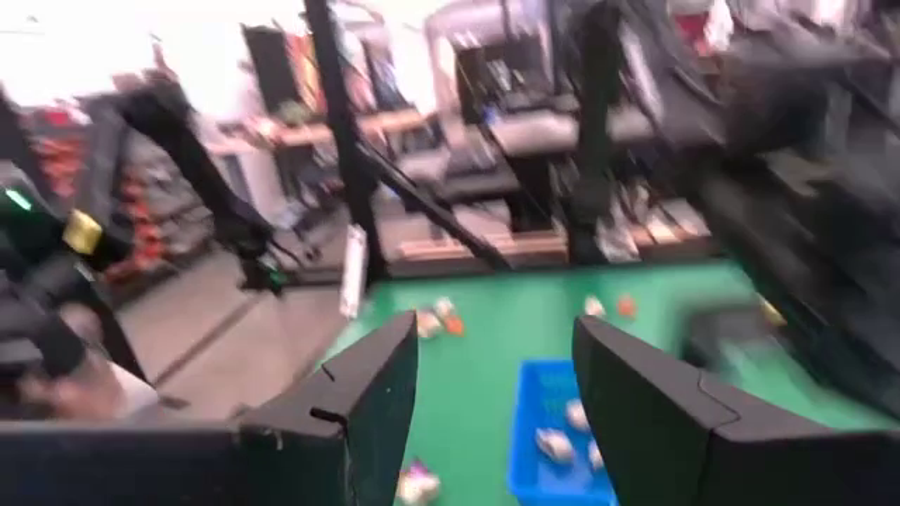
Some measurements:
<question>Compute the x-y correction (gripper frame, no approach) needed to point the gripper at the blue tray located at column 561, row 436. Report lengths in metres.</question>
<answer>right: 0.084 metres, then down: 0.229 metres</answer>
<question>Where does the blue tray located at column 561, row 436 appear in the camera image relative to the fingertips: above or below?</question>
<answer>below</answer>
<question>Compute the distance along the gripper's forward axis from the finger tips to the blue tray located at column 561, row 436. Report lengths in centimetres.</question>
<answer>21.6 centimetres</answer>
